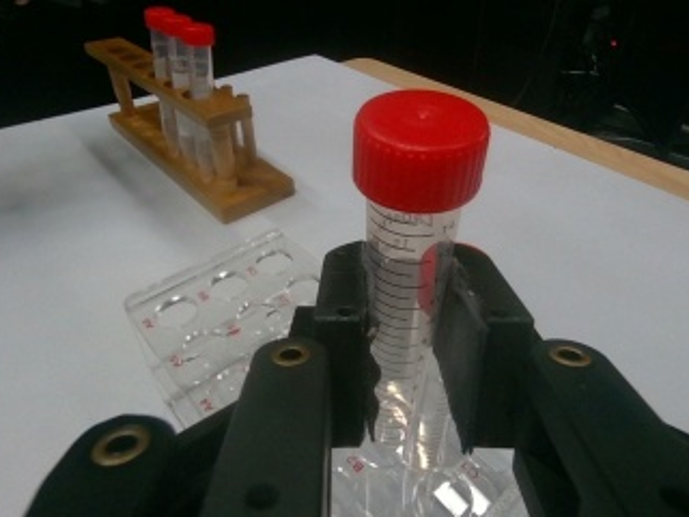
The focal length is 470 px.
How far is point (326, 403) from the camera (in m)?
0.062
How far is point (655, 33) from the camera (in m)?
1.701
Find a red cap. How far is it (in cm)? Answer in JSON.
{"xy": [423, 130], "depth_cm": 5.8}
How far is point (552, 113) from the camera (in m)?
1.690
